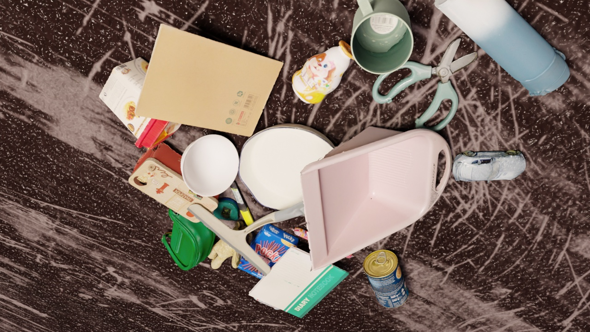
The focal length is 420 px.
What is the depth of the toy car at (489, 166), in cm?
74.6
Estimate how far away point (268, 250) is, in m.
0.961
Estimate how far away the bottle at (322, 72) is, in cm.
67.3
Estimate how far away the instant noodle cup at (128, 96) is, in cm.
73.5
